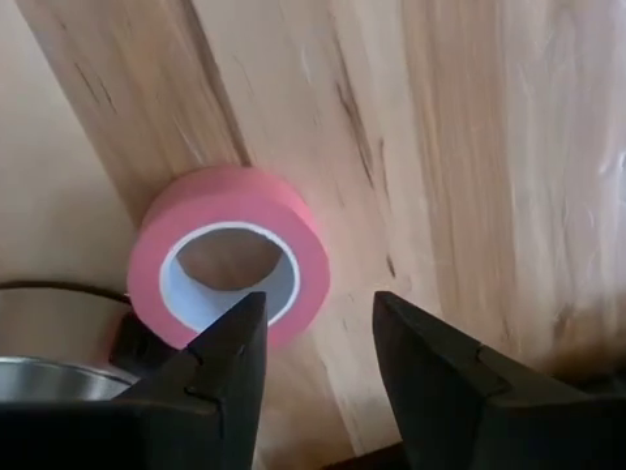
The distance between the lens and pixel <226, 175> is 5 inches.
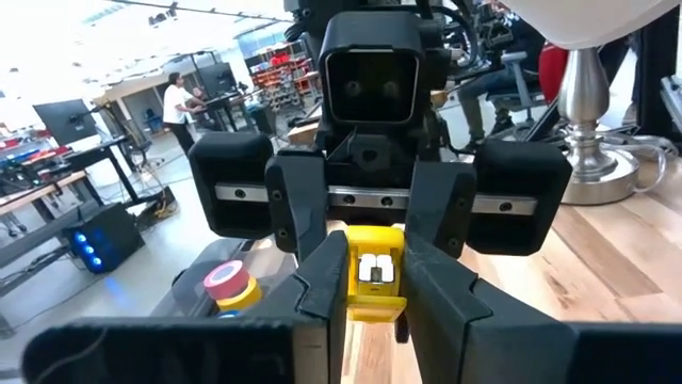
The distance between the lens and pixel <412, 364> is 14 inches.
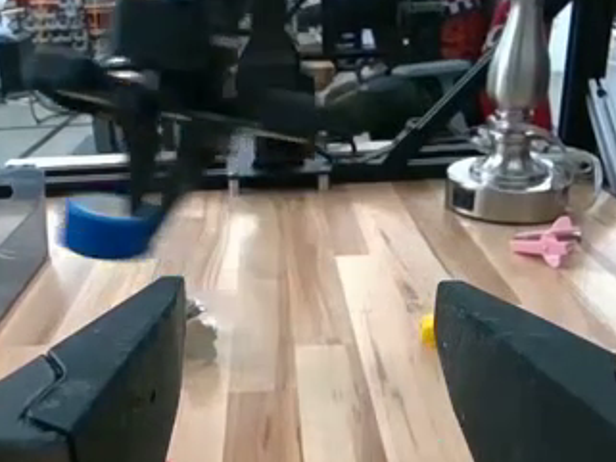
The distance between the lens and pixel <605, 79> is 31 inches.
